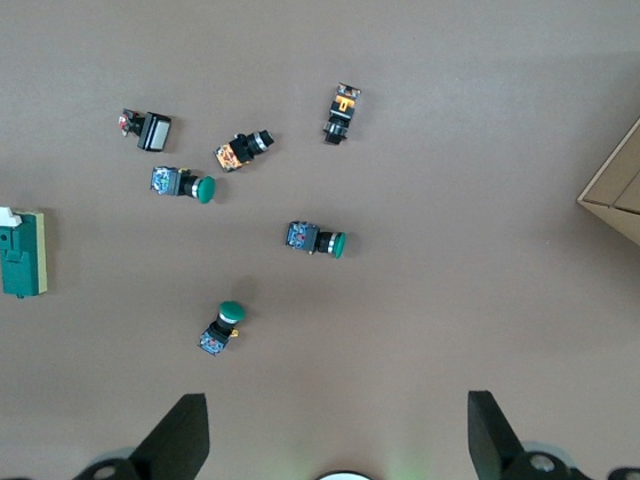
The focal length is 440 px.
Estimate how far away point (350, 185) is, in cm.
62.1
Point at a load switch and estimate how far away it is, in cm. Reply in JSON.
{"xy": [23, 256], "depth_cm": 61.8}
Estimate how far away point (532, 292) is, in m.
0.643
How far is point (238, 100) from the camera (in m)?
0.603
